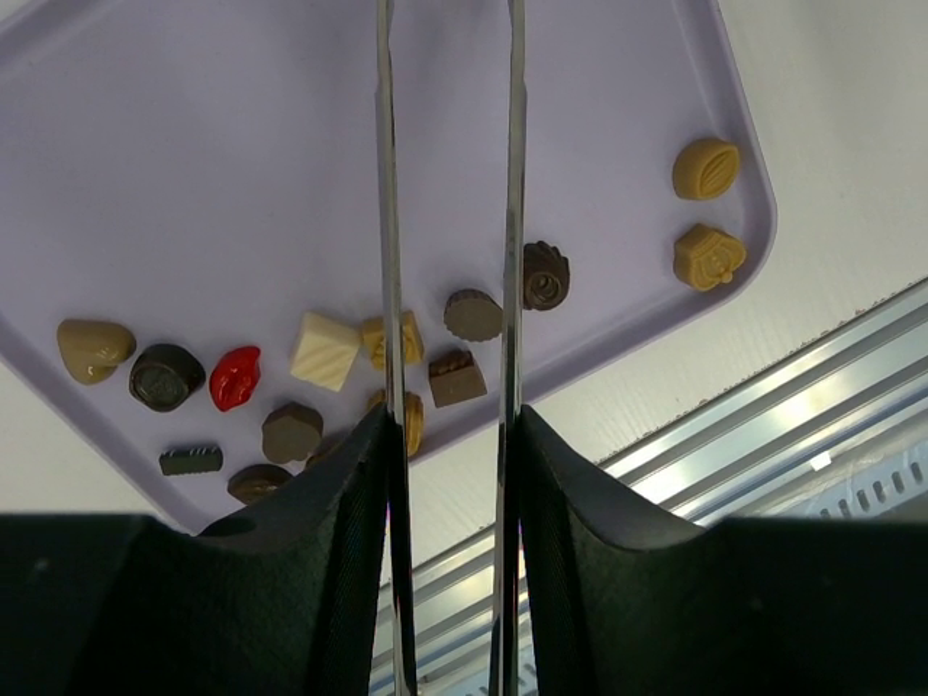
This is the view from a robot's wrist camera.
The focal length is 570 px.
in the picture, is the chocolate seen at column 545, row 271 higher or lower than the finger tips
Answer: higher
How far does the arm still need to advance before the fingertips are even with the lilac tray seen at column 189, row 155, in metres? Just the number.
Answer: 0.113
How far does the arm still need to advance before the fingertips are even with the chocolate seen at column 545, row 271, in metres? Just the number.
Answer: 0.089
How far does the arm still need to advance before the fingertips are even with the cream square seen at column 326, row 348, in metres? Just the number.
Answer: 0.071
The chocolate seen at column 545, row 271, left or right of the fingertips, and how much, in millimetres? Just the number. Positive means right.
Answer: 36
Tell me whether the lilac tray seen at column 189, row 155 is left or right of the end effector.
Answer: left
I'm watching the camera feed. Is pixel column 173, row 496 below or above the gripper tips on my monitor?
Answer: below
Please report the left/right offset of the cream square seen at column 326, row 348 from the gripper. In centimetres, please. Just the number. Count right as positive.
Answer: -5.3
